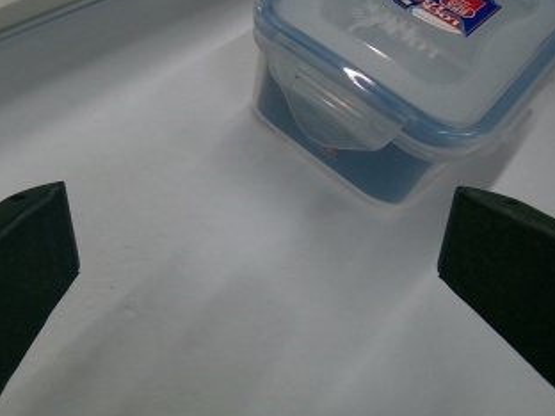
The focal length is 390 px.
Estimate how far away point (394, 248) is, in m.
0.147
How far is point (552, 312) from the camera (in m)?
0.067
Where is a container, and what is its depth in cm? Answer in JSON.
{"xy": [424, 79], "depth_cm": 12.2}
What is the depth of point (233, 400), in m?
0.114
